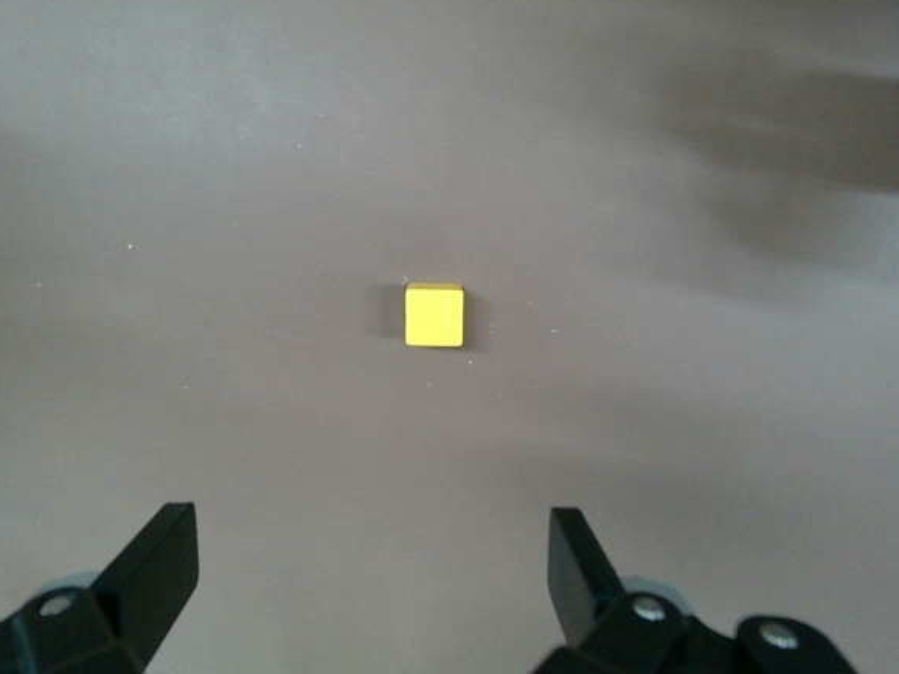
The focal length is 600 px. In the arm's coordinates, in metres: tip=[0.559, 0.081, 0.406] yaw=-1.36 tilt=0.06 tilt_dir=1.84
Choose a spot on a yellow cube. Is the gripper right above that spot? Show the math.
Yellow cube: pixel (433, 305)
Going straight down, the gripper lands at: (428, 322)
Gap right in the picture ≈ 0.005 m
Gap up in the picture ≈ 0.015 m
Picture right, in the arm's axes = (cos(yaw), sin(yaw)) = (cos(-1.36), sin(-1.36)) = (0.209, -0.978)
Picture up, in the arm's axes = (-sin(yaw), cos(yaw)) = (0.978, 0.209)
Move = gap right · picture right + gap up · picture up = 0.005 · (0.209, -0.978) + 0.015 · (0.978, 0.209) = (0.016, -0.002) m
New position = tip + move = (0.559, 0.081) + (0.016, -0.002) = (0.575, 0.079) m
Distance to move = √(0.016² + (-0.002)²) = 0.016 m
Lined up (within 0.02 m)? 0.016 < 0.02, so yes
